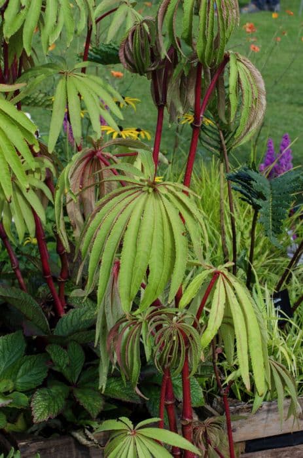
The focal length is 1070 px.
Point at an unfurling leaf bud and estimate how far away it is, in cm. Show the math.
Position in the image: (140, 48)
Opposite edges: (136, 72), (145, 17)
Span in the image = sqrt((145 - 136)^2 + (72 - 17)^2) = 56 px
True span: about 9.5 cm
Distance from the camera = focal length * true span / span in the image = 1070 * 9.5 / 56 = 181.5 cm
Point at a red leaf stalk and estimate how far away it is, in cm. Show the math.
Position in the image: (200, 115)
Opposite edges: (184, 184), (226, 55)
Span in the image = sqrt((226 - 184)^2 + (184 - 55)^2) = 136 px
True span: about 22.8 cm
Distance from the camera = focal length * true span / span in the image = 1070 * 22.8 / 136 = 179.4 cm
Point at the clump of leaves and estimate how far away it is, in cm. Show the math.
Position in the image: (141, 235)
Opposite edges: (124, 310), (150, 154)
Span in the image = sqrt((150 - 124)^2 + (310 - 154)^2) = 158 px
True span: about 24.4 cm
Distance from the camera = focal length * true span / span in the image = 1070 * 24.4 / 158 = 165.2 cm
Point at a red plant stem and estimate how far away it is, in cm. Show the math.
Position in the image: (230, 202)
Opposite edges: (220, 129), (235, 274)
Span in the image = sqrt((235 - 220)^2 + (274 - 129)^2) = 146 px
True span: about 32.3 cm
Distance from the camera = focal length * true span / span in the image = 1070 * 32.3 / 146 = 236.7 cm
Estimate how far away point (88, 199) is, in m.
1.93
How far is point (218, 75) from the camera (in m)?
1.80
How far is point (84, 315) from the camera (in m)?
2.21
